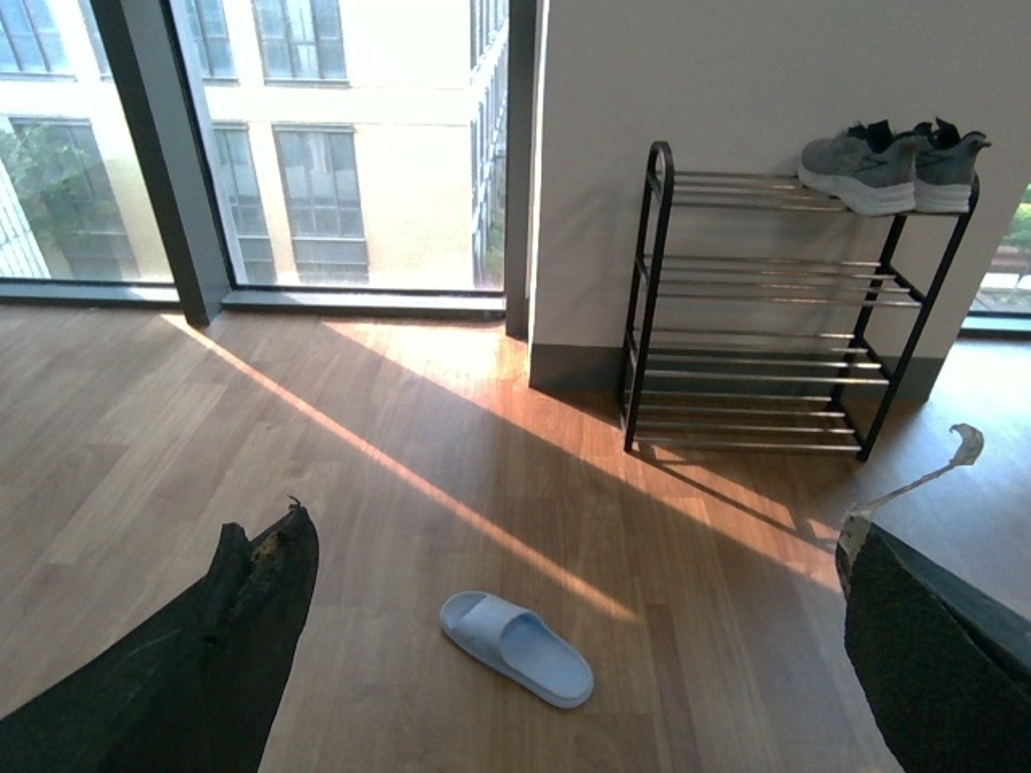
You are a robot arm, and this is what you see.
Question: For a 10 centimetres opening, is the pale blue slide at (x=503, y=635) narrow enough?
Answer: yes

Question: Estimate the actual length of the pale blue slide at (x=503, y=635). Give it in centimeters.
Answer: about 22.4 centimetres

